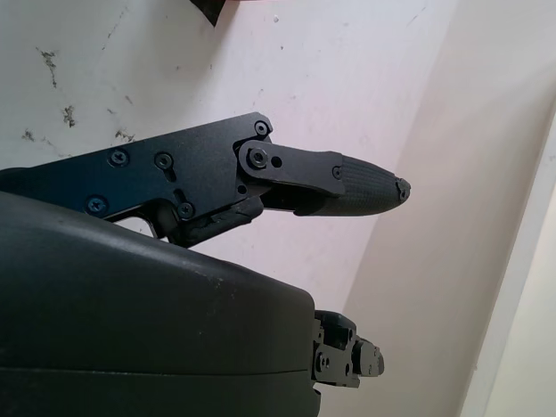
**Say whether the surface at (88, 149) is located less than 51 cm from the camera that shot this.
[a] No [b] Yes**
b

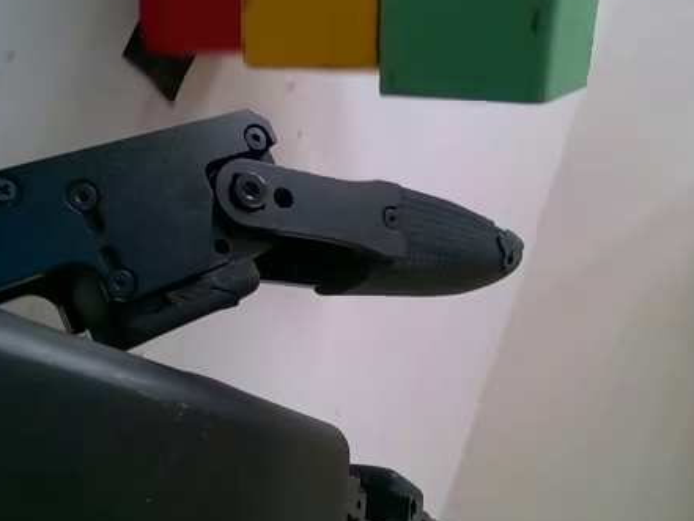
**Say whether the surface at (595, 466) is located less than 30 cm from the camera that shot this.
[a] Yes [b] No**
b

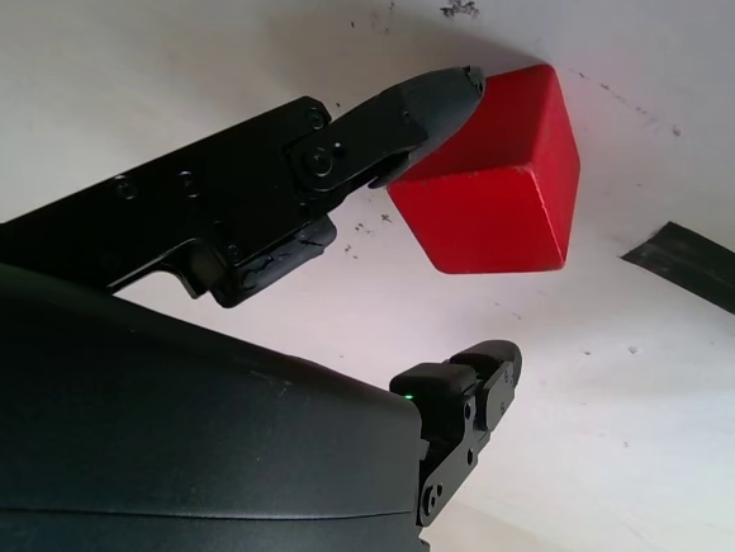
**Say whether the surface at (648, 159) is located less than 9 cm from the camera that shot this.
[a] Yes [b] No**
b

